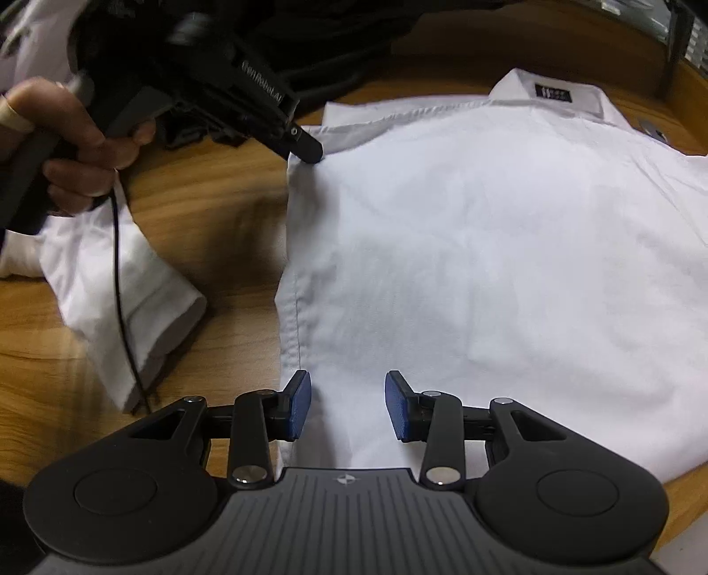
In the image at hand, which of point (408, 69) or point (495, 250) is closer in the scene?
point (495, 250)

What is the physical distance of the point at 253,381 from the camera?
18.8 cm

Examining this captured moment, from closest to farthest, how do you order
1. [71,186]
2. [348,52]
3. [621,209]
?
[71,186] → [621,209] → [348,52]

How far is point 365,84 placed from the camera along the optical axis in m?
0.316

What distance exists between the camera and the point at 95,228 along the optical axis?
0.256m

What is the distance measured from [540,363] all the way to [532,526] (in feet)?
0.471

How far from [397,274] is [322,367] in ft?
0.229

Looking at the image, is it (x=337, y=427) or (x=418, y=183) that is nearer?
(x=337, y=427)

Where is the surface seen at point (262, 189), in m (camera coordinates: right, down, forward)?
(-0.069, -0.089, 0.258)

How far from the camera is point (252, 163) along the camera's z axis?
10.90 inches

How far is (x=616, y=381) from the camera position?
0.467ft

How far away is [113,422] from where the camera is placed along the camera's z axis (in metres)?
0.180

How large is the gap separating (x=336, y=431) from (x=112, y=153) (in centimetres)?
18.6

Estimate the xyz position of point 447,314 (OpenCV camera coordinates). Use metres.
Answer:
(0.058, 0.010, 0.180)

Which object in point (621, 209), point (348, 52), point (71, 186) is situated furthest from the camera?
point (348, 52)

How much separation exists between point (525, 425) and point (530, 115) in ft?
0.895

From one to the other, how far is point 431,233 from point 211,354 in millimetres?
160

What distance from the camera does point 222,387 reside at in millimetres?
188

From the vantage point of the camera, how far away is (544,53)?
32.9 centimetres

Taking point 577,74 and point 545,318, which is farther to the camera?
point 577,74

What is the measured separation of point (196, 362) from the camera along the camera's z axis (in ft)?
0.650

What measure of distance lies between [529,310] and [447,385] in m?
0.067

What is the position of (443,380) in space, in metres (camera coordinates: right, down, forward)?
(0.053, 0.045, 0.167)
